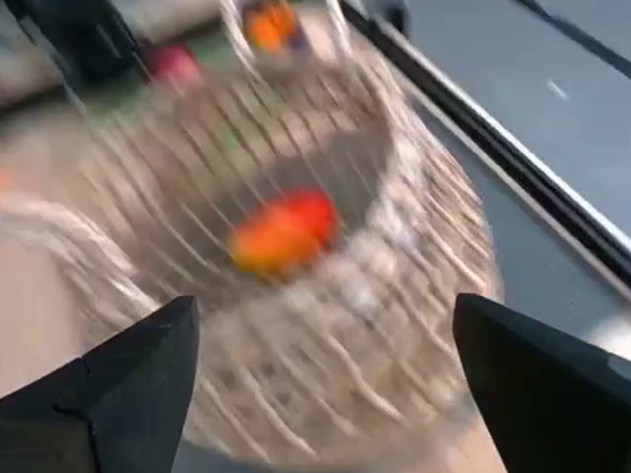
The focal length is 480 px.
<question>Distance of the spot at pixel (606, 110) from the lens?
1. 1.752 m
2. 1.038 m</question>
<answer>1</answer>
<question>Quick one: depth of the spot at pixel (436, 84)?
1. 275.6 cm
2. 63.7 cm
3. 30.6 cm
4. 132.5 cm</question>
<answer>2</answer>
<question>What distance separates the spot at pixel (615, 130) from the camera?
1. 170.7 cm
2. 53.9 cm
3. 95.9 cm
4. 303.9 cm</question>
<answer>1</answer>
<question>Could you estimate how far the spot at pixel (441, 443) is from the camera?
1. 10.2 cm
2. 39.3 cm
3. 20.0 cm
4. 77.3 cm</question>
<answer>2</answer>
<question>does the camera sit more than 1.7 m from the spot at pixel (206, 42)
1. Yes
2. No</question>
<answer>2</answer>
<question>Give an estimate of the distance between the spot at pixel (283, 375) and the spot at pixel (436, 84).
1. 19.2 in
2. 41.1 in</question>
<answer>1</answer>
